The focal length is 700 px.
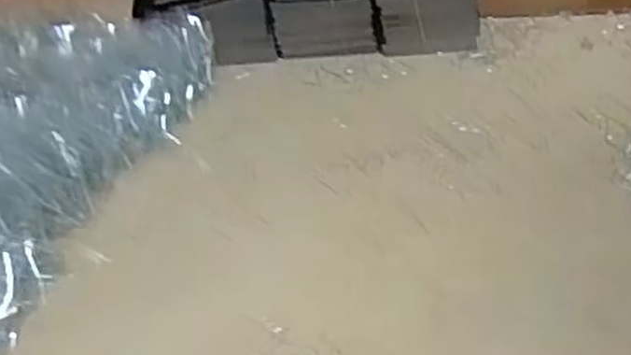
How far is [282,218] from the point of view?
1.906ft

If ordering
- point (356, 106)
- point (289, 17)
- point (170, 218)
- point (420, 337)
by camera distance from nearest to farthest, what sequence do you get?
point (420, 337) < point (170, 218) < point (356, 106) < point (289, 17)

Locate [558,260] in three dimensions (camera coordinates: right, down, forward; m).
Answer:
(0.173, 0.059, 0.480)

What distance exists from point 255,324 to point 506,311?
0.170 meters

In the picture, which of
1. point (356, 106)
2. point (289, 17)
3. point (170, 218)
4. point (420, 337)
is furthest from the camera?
point (289, 17)

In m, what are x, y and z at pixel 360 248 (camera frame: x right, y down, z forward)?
(0.035, 0.054, 0.535)

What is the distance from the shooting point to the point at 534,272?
475 mm

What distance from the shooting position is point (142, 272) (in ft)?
1.823

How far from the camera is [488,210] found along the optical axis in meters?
0.539

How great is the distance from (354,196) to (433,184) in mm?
66

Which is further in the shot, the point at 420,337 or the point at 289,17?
the point at 289,17

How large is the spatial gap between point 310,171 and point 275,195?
3.9 centimetres

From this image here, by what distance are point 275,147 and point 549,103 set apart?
10.17 inches

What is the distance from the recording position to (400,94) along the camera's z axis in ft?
2.267

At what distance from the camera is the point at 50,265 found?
566mm

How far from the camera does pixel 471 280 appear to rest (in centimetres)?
48.3

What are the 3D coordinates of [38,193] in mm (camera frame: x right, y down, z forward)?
(-201, 14, 591)

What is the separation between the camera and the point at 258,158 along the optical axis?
25.52 inches

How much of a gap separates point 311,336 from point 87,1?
489 mm

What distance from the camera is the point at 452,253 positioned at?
51.0 cm

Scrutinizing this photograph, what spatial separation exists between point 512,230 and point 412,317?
0.354 feet

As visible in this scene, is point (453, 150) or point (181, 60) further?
point (181, 60)

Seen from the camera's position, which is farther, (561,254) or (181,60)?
(181,60)
